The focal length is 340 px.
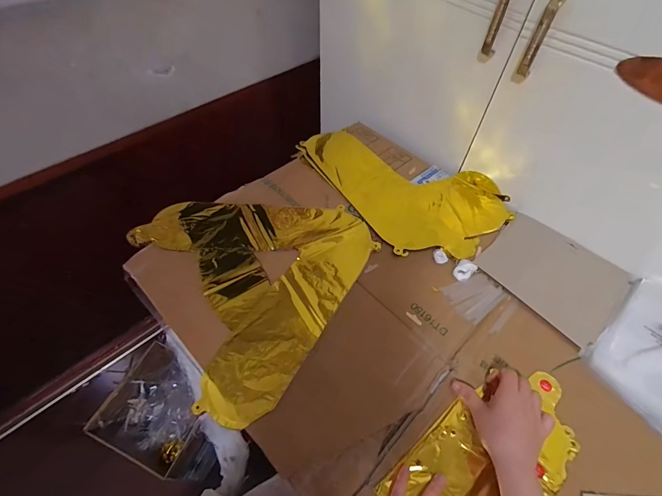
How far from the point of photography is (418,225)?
0.606 m

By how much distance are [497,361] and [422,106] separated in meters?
0.497

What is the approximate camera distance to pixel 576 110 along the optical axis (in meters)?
0.530

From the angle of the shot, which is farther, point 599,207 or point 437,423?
point 599,207

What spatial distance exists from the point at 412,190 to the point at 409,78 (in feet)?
0.760

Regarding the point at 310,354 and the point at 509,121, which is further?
the point at 509,121

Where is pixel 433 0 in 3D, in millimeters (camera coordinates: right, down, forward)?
(175, -422, 573)

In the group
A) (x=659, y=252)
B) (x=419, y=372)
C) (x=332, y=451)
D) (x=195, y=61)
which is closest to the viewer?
(x=332, y=451)

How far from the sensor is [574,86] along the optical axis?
0.514 metres

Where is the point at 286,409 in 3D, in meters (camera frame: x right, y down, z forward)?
(-0.058, 0.209, 0.432)

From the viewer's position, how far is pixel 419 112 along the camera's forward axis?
693 mm

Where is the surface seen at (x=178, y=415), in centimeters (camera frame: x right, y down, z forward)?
(-39.0, 43.0, 86.0)

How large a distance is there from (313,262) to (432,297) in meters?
0.198

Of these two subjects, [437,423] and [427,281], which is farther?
[427,281]

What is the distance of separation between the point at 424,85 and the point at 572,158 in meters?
0.296

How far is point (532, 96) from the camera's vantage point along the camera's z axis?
54.2cm

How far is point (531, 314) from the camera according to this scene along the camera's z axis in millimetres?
516

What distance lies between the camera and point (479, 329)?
503mm

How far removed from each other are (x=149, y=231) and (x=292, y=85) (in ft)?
2.081

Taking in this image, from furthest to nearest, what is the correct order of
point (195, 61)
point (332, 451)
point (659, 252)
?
point (195, 61) > point (659, 252) > point (332, 451)

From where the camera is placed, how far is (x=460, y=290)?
53.2 cm

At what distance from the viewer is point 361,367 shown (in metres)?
0.465

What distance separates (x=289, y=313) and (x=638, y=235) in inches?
22.66
